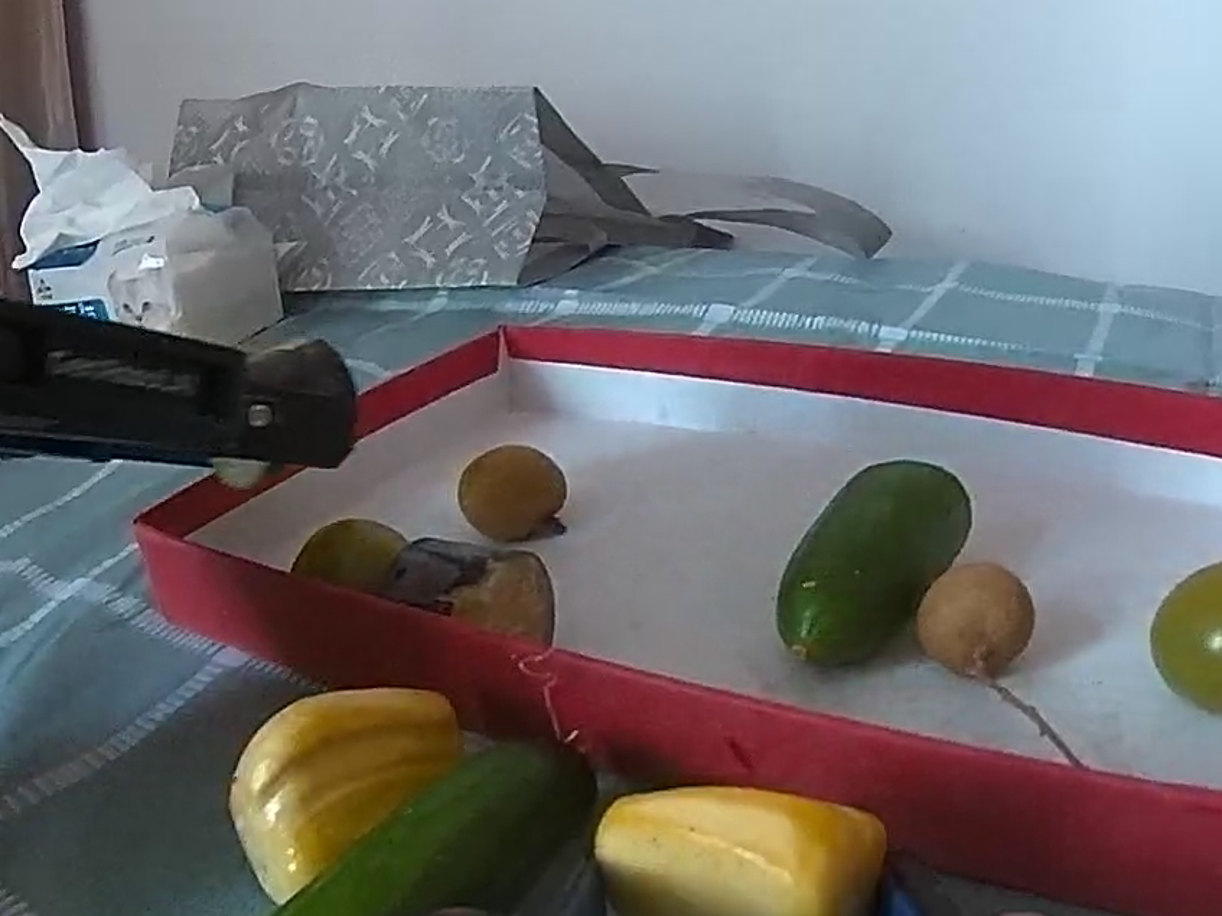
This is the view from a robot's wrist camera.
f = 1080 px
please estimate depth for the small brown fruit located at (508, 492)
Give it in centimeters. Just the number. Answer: 30
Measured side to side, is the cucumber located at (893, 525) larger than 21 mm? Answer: yes
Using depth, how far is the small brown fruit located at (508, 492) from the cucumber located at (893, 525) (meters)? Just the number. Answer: 0.11
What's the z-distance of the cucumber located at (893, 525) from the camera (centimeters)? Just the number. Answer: 26
